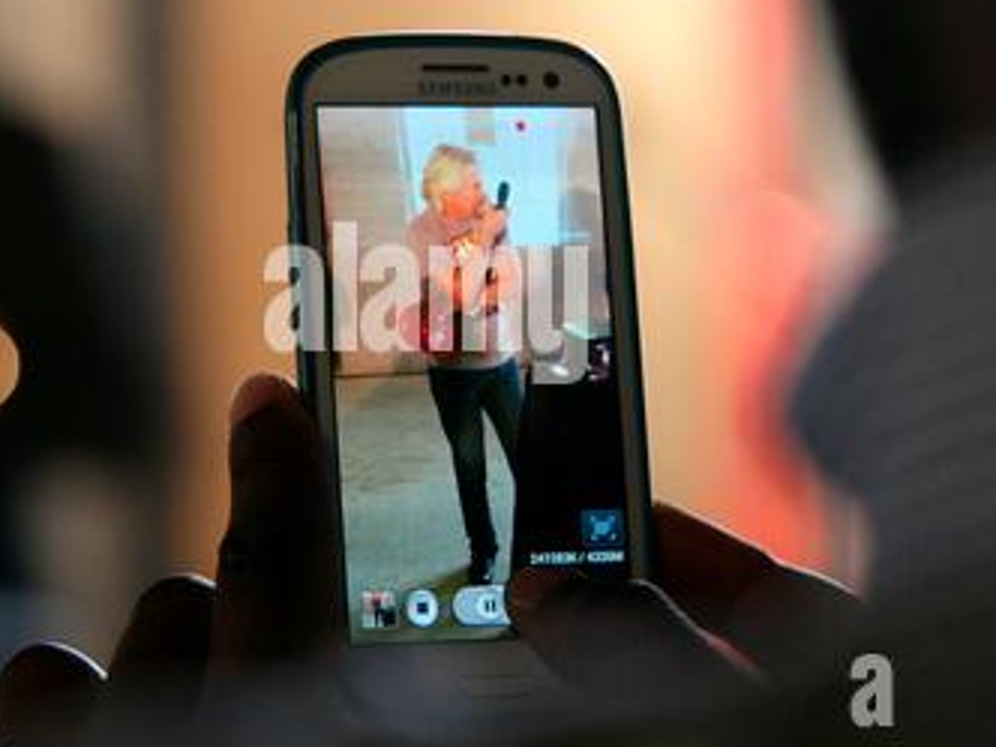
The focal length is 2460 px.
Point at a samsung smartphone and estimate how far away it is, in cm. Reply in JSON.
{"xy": [469, 340], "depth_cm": 48.9}
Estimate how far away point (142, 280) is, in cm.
48.8
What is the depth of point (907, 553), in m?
0.497
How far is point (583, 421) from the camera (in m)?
0.496
